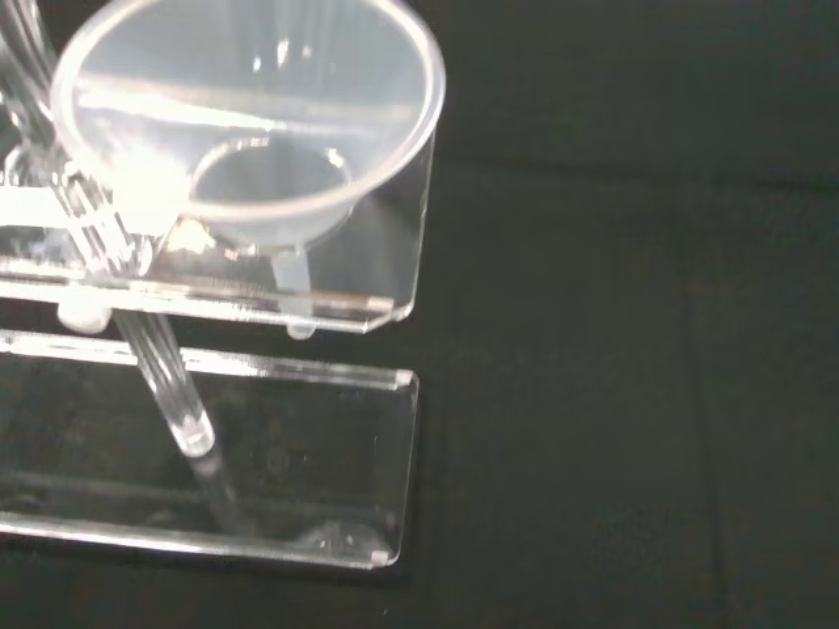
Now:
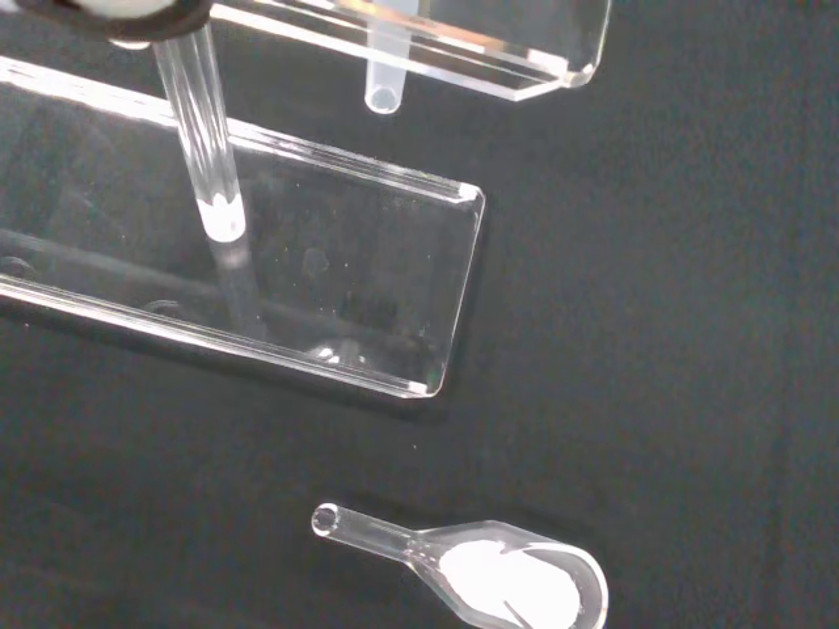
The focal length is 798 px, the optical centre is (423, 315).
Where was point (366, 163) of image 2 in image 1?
[314, 367]
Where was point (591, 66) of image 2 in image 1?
[410, 300]
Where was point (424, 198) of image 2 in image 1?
[366, 389]
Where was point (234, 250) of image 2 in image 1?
[208, 460]
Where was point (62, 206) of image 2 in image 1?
[58, 447]
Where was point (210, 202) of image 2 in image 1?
[180, 424]
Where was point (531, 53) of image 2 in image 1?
[370, 298]
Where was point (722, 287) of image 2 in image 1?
[635, 424]
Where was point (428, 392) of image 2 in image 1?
[389, 559]
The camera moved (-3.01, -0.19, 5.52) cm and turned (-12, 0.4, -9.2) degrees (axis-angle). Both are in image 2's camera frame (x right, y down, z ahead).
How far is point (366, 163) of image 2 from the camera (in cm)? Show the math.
Same point in image 1: (314, 367)
Lens distortion: small
With the camera's turn undone = (314, 367) rotated by (12, -0.4, 9.2) degrees = (314, 181)
Shift in x = 314 - 366 = -52 px
Pixels from centre = 314 - 423 = -109 px
Depth = (focal length × move right - pixels from centre × move ahead) / shift = (798 × (-3.01) - (-109) × 5.52) / (-52) = (-2401.98 - (-601.68)) / (-52) = -1800.3 / (-52) = 34.6 cm
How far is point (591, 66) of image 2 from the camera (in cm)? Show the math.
Same point in image 1: (410, 300)
Lens distortion: small
With the camera's turn undone = (410, 300) rotated by (12, -0.4, 9.2) degrees = (420, 128)
Shift in x = 420 - 591 = -171 px
Pixels from centre = 420 - 423 = -3 px
Depth = (focal length × move right - pixels from centre × move ahead) / shift = (798 × (-3.01) - (-3) × 5.52) / (-171) = (-2401.98 - (-16.56)) / (-171) = -2385.42 / (-171) = 13.9 cm
